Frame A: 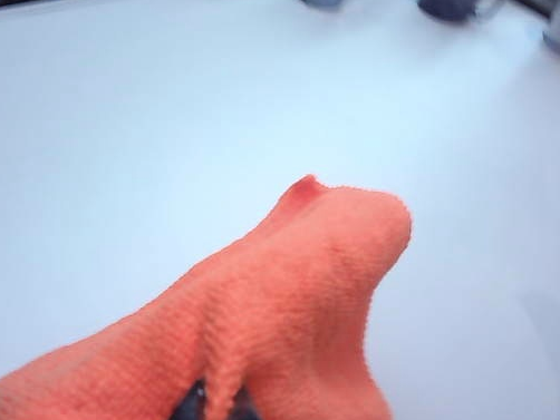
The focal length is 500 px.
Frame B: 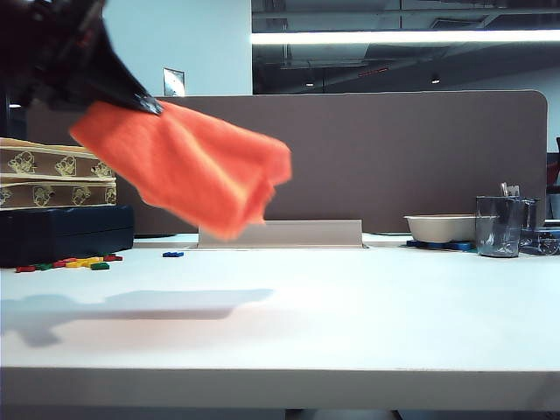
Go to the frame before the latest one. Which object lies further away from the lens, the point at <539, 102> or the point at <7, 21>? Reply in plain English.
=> Of the point at <539, 102> and the point at <7, 21>, the camera is farther from the point at <539, 102>.
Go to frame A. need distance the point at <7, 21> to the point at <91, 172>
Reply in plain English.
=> The distance of the point at <7, 21> from the point at <91, 172> is about 0.196 m.
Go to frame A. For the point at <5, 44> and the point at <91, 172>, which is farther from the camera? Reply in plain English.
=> Of the point at <5, 44> and the point at <91, 172>, the one with the larger depth is the point at <5, 44>.
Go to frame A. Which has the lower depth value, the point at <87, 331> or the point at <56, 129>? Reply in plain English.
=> Depth-wise, of the point at <87, 331> and the point at <56, 129>, the nearer is the point at <87, 331>.
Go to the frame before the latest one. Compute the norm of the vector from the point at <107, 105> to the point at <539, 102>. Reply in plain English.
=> The direct distance between the point at <107, 105> and the point at <539, 102> works out to 0.462 m.
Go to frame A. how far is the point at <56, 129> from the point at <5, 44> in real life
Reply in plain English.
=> The vector from the point at <5, 44> to the point at <56, 129> has a length of 0.112 m.
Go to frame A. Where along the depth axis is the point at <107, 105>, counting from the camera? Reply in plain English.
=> Along the camera's viewing axis, the point at <107, 105> is 0.406 m out.
